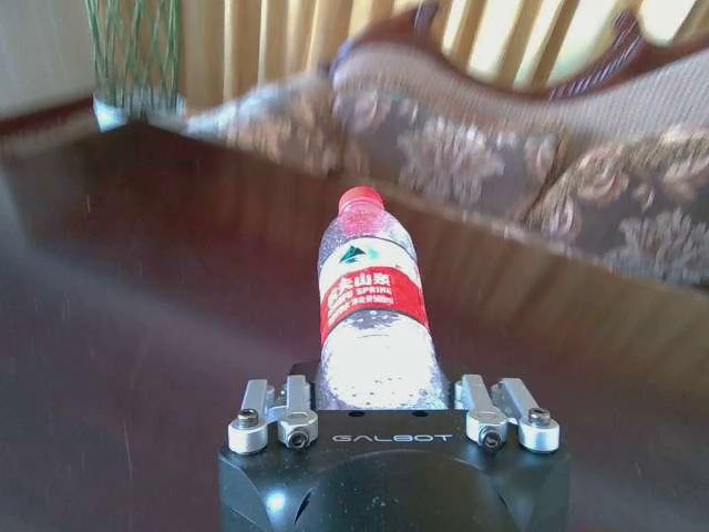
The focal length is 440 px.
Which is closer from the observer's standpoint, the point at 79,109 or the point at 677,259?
the point at 677,259

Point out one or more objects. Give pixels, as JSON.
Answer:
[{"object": "bottle", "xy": [373, 316]}]

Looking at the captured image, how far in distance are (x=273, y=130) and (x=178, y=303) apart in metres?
0.944

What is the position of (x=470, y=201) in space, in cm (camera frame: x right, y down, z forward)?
(34.0, -21.1, 130.7)

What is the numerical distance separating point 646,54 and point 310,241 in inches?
55.50

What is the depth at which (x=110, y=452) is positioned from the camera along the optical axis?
0.201 meters

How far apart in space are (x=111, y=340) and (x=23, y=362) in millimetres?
42

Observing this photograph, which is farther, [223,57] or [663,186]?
[223,57]

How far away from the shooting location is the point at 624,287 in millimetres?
380

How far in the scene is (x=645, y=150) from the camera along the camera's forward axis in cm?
115.4

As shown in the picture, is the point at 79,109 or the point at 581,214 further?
the point at 79,109

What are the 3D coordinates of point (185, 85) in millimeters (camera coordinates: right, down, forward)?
(-934, -1013, 2365)

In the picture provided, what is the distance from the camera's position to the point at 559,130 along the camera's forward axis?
50.03 inches

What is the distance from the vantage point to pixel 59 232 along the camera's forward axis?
316 millimetres

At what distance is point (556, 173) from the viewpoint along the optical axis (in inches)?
50.49

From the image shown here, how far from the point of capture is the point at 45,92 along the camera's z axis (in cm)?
216.7

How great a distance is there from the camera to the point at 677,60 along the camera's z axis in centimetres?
123.7

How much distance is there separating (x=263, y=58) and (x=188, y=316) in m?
2.187
